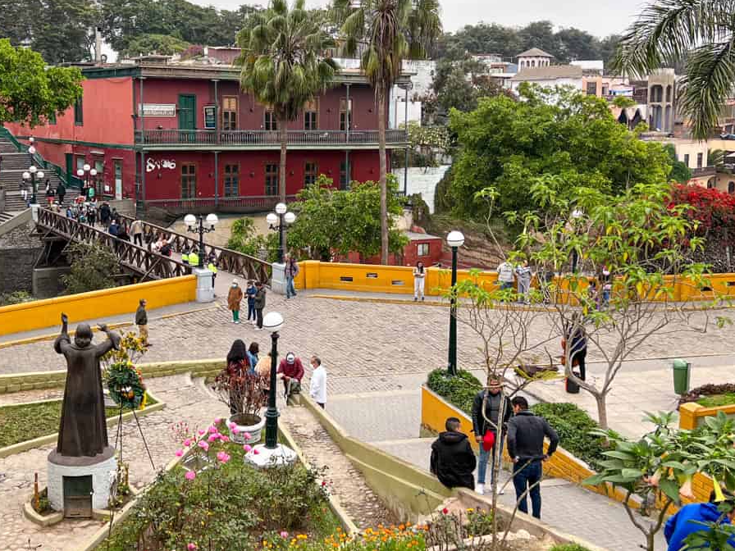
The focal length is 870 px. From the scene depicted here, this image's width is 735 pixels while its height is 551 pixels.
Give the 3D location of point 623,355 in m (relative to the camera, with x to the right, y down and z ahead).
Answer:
(3.17, 0.98, 11.34)

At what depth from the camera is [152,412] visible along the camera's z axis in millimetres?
15513

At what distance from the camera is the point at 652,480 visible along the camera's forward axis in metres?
6.42

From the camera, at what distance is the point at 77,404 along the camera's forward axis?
10672 millimetres

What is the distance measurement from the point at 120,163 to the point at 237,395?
27.9 m

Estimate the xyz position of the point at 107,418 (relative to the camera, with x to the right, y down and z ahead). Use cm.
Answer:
(-431, 236, 1433)

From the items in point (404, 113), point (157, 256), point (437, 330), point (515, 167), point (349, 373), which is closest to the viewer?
point (349, 373)

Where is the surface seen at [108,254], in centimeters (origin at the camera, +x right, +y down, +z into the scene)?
(-881, -70, 2913)

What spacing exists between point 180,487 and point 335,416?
21.4ft

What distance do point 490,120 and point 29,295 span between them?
18441 mm

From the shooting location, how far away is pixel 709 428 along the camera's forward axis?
22.0 feet

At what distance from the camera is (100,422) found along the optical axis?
10.9 m

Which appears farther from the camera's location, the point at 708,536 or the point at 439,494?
the point at 439,494

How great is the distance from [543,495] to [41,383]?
34.0ft

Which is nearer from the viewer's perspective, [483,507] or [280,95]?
[483,507]

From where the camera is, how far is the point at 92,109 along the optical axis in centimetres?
4194

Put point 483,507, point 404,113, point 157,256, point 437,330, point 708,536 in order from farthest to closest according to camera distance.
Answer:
point 404,113 → point 157,256 → point 437,330 → point 483,507 → point 708,536

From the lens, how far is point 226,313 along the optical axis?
23235 millimetres

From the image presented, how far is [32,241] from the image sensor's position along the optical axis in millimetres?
36116

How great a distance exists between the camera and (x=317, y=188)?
30.0 metres

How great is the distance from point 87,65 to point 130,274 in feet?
64.3

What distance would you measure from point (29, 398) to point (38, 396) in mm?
213

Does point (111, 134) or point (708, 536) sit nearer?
point (708, 536)
